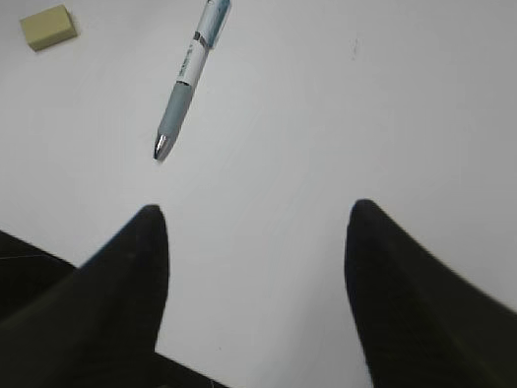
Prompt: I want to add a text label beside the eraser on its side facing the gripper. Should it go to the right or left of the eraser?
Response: Right

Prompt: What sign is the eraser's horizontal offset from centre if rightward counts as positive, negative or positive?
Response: Negative

